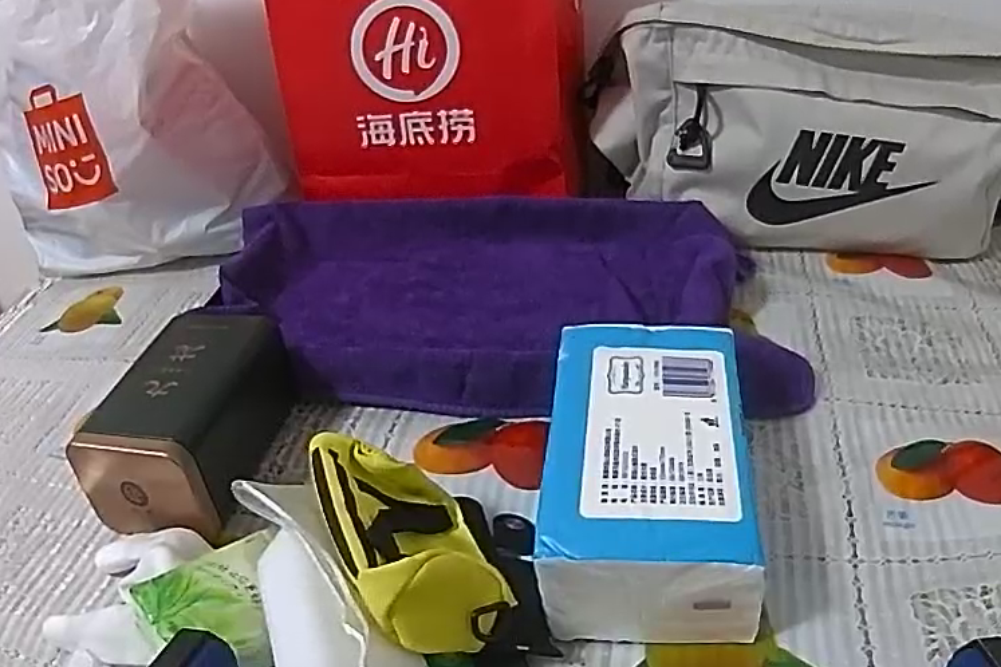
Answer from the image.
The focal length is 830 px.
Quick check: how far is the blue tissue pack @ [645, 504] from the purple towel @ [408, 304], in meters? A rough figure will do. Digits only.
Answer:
0.30
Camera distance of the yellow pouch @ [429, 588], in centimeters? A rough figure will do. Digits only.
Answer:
29
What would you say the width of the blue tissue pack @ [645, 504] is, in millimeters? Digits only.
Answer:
86
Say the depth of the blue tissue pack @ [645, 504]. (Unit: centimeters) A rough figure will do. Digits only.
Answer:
32
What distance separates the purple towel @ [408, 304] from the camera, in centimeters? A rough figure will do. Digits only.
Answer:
56
